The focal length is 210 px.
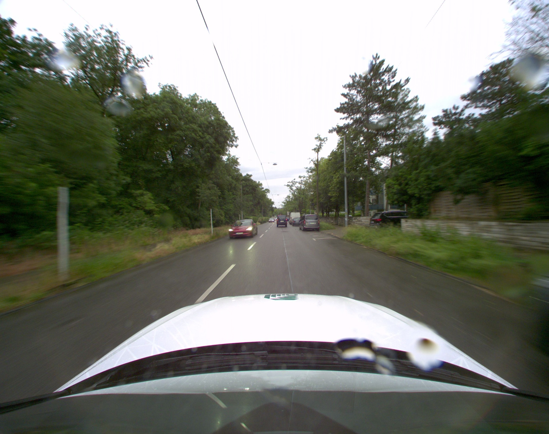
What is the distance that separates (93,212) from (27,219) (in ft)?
11.0

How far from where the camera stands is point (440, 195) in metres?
11.3

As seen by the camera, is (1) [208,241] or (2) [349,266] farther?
(1) [208,241]

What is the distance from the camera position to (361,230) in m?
12.9

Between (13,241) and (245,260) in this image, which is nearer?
(245,260)

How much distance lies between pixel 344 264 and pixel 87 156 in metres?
7.80

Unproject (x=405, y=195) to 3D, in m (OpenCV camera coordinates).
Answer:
(8.17, -1.27, 13.25)

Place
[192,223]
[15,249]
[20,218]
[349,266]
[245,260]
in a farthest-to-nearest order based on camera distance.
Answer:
[192,223] → [20,218] → [15,249] → [245,260] → [349,266]

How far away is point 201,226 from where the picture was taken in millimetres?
27923

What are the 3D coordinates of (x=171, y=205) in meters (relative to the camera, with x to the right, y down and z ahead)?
(-12.10, -1.15, 23.17)

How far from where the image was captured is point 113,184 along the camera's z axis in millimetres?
12951

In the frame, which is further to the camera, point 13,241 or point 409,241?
point 13,241

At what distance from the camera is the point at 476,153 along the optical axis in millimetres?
7189

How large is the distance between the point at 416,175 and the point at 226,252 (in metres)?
11.7

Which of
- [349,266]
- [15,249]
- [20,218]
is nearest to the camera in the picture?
[349,266]

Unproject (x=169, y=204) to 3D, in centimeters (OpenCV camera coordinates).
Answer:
(-1225, -124, 2308)

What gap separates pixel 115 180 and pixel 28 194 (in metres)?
5.99

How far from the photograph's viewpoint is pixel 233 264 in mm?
6625

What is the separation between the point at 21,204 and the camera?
26.9 feet

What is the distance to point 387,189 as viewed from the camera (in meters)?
14.7

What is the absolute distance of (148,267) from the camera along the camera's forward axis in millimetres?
6750

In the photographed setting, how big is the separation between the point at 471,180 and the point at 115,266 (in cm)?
1477

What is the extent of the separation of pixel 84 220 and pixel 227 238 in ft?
27.8
